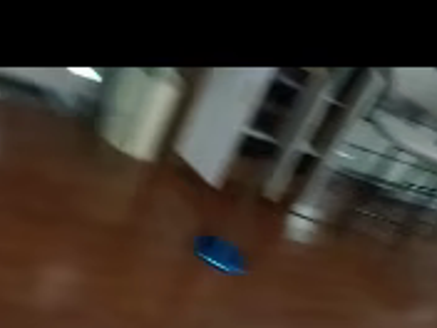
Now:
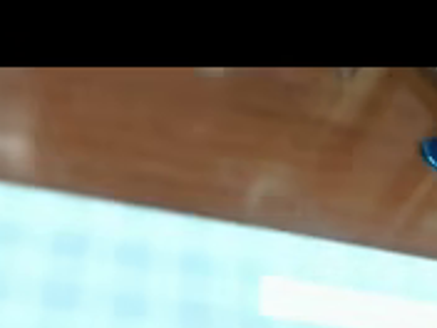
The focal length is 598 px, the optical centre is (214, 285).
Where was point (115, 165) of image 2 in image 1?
out of view
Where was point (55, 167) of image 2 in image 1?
out of view
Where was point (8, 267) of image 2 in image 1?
out of view
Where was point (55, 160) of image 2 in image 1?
out of view
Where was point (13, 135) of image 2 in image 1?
out of view
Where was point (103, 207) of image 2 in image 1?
out of view
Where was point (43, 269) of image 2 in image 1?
out of view
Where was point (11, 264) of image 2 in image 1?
out of view
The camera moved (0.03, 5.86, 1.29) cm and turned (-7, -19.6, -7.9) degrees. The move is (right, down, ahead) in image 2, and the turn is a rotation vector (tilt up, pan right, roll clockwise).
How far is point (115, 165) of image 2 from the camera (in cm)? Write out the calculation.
Same point in image 1: out of view, so can't triangulate
Depth by eye ≈ 79.2 cm
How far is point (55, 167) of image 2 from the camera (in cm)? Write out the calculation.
Same point in image 1: out of view, so can't triangulate
Depth by eye ≈ 76.1 cm
